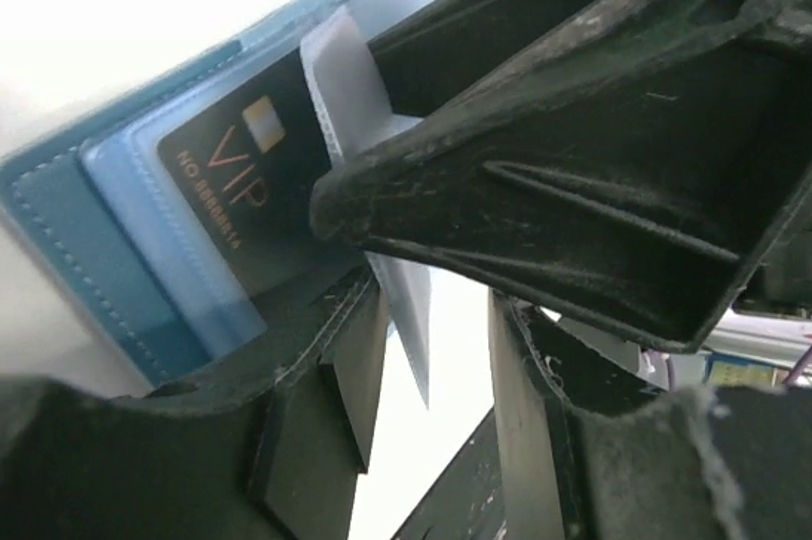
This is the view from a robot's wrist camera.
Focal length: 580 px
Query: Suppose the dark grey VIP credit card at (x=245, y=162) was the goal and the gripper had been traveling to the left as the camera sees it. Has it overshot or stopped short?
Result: stopped short
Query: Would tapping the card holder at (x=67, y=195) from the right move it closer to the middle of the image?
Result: no
